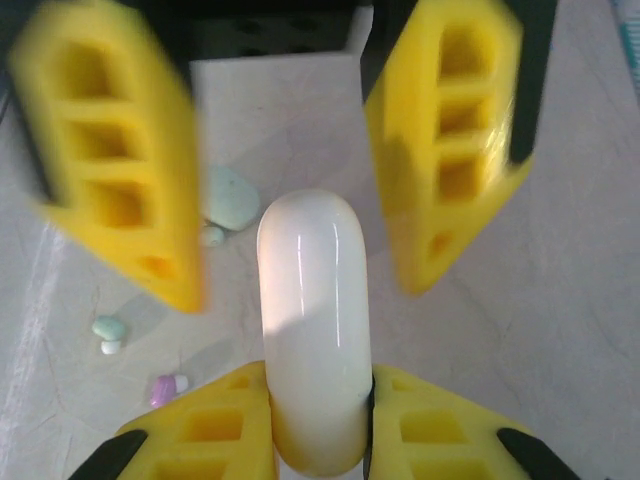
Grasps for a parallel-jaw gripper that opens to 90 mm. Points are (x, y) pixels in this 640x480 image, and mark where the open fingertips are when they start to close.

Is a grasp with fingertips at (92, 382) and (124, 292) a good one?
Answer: Yes

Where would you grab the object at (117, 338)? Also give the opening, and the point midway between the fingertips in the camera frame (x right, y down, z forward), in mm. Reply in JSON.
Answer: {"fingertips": [[83, 346], [139, 321]], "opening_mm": 39, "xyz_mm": [-145, 66, 278]}

